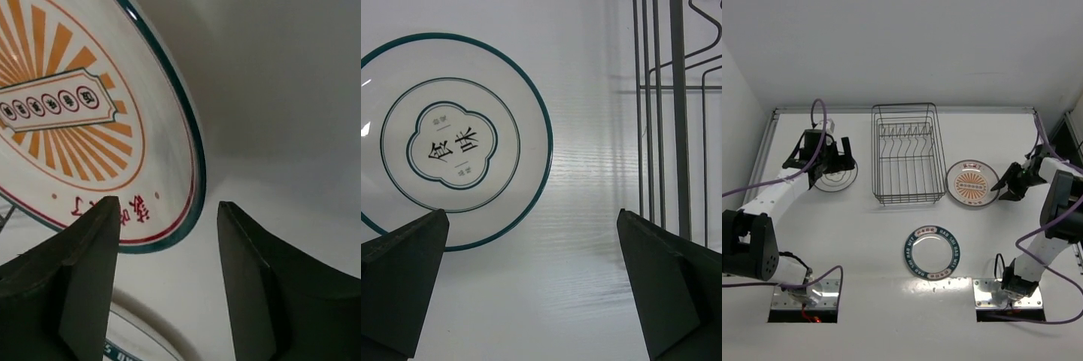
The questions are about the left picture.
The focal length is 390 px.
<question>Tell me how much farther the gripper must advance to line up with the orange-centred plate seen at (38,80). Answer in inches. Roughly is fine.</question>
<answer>Approx. 3 in.</answer>
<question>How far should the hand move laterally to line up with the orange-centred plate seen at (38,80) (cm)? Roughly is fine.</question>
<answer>Left 6 cm.</answer>
